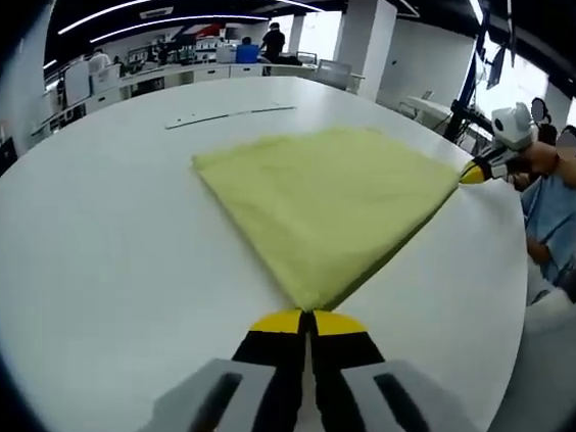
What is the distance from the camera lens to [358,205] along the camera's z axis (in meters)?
0.202

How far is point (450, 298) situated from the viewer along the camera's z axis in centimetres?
13.8

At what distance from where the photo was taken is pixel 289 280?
0.141 m

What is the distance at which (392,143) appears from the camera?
36.2 cm

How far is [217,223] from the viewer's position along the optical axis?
0.596ft

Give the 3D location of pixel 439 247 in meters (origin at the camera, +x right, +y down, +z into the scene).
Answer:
(0.156, 0.033, 0.182)

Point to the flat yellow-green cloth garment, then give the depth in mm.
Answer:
(320, 199), 204 mm

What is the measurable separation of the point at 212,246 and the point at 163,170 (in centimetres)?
14.7

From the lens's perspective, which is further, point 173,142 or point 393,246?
point 173,142

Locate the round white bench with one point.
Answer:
[101,234]

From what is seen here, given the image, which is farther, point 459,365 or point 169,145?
point 169,145

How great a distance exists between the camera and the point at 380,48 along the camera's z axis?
316.5cm

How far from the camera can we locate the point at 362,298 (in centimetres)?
13.9

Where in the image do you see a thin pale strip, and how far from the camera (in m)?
(236, 113), 0.405 m

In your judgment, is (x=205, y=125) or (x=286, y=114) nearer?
(x=205, y=125)

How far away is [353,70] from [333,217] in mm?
4720

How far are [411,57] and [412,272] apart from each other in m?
5.526

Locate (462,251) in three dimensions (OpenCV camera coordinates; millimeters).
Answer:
(192, 39, 180)

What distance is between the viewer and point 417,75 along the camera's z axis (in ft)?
11.240

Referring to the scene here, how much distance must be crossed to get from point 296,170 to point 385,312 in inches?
7.03
